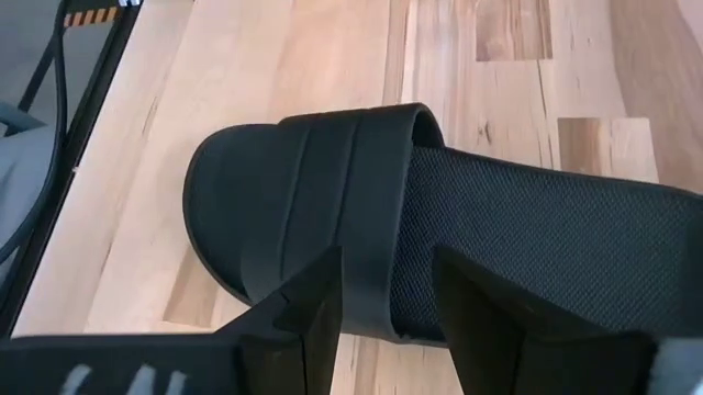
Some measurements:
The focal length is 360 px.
**Looking through the gripper camera, what's the vertical distance between the gripper's aim line and the black slide near <345, 179>?**
1.3 centimetres up

**Right or left: which way to slide the gripper toward the black slide near <345, 179>?**
left

**Looking down the gripper's axis, how far ahead of the tips is the black slide near <345, 179>?**
4.1 centimetres

